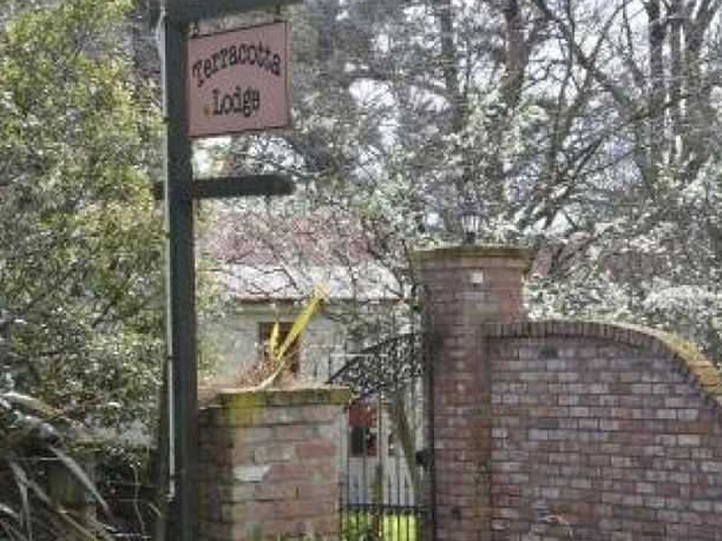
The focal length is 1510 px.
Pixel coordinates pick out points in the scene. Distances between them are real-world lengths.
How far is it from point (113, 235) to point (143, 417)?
88 cm

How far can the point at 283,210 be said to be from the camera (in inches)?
550

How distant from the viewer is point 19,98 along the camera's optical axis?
6.98 m

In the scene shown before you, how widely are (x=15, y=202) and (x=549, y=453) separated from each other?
4891 millimetres

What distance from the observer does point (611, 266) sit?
1563 centimetres

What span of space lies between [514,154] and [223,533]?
1011 cm

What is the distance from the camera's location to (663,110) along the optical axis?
55.0ft

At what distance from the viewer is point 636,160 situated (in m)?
17.0

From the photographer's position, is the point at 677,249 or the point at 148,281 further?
the point at 677,249

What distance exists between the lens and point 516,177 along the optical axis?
613 inches

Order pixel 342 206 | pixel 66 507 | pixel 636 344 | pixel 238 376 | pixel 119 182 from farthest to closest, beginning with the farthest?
pixel 342 206
pixel 636 344
pixel 119 182
pixel 238 376
pixel 66 507

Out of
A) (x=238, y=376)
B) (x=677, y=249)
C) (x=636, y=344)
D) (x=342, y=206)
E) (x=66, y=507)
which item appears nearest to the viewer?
(x=66, y=507)

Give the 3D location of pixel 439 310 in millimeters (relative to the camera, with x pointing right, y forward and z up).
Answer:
(534, 10292, -273)

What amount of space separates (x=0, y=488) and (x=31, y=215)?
1970mm

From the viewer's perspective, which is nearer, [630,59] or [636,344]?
[636,344]

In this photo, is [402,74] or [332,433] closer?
[332,433]

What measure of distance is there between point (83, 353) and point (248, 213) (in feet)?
26.4

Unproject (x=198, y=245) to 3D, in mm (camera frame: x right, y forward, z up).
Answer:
(-1044, 9693, 159)

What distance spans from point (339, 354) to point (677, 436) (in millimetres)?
3735

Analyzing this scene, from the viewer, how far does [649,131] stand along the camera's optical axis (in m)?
16.9

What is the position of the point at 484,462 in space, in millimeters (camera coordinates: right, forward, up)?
(839, 10283, -1309)

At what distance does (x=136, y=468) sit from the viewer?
5911 mm

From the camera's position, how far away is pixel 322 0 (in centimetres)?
1731
